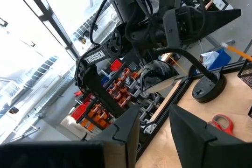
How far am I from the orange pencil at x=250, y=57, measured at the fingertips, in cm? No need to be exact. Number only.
30
